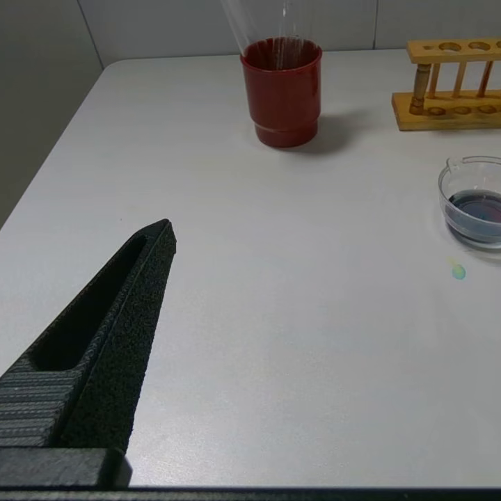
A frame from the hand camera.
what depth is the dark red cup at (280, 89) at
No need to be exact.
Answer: It's 44 cm away.
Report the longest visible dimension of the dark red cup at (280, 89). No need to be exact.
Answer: Probably 11 cm.
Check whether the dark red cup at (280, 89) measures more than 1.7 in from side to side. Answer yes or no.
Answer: yes
